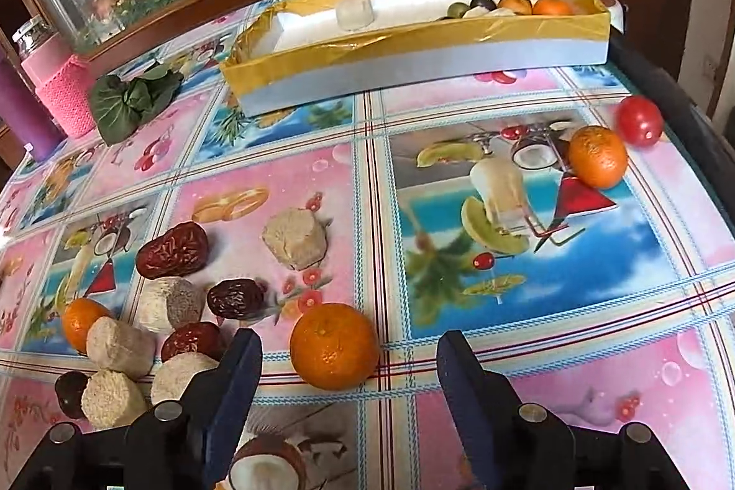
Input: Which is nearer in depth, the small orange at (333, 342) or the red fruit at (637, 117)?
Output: The small orange
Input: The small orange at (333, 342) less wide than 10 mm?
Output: No
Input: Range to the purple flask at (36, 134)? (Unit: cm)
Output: 42.7 cm
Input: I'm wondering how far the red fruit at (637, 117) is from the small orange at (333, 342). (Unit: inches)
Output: 7.6 in
